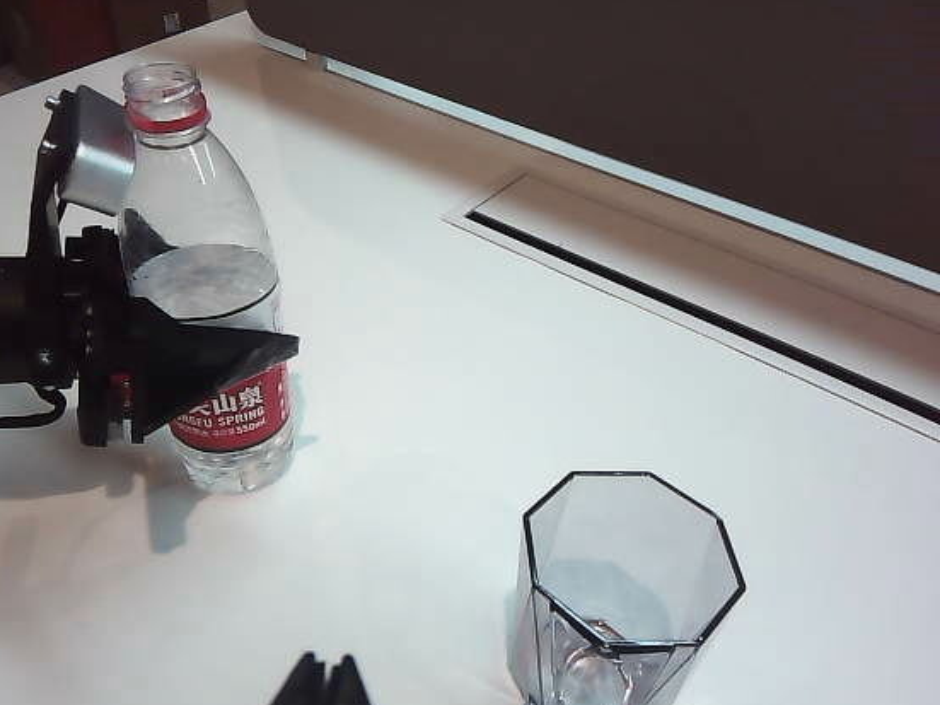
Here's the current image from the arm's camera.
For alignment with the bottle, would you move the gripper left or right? left
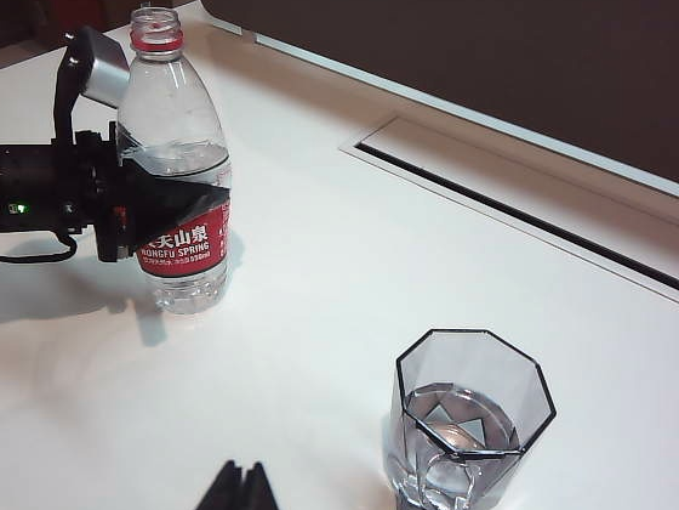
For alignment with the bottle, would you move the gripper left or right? left
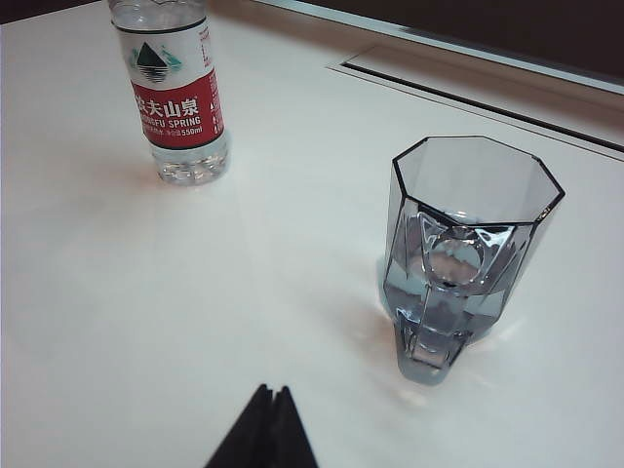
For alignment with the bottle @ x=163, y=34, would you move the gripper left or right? left
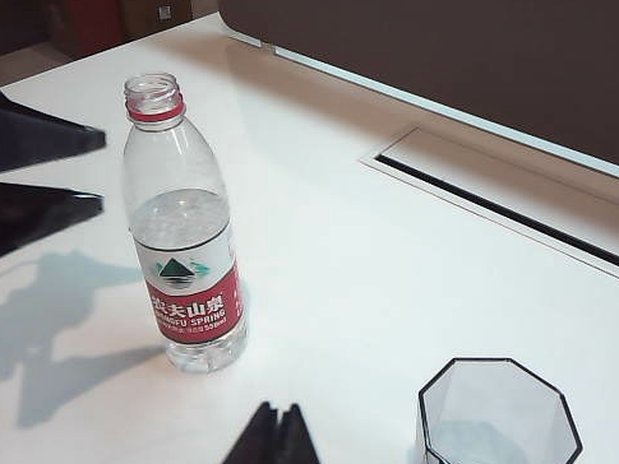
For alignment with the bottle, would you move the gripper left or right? left
